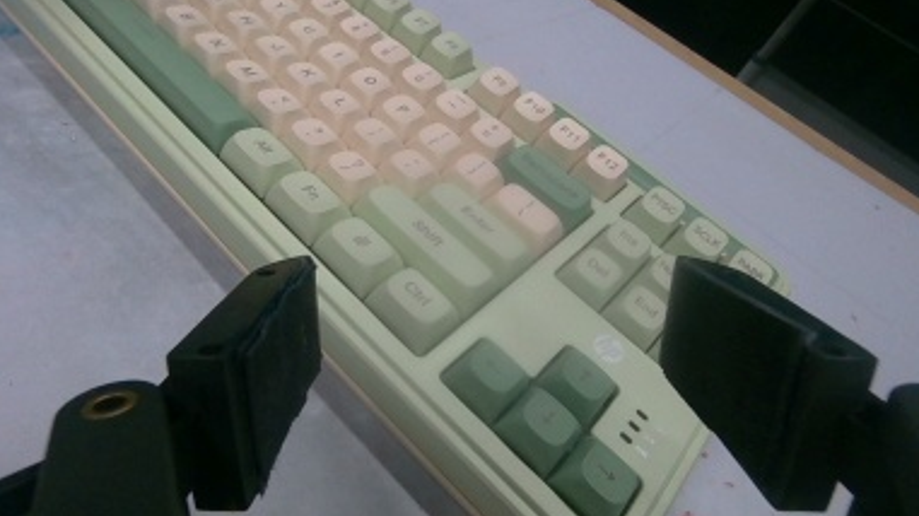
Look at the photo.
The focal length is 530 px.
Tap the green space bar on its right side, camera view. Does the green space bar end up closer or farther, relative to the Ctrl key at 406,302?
farther

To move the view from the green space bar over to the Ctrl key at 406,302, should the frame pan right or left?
right

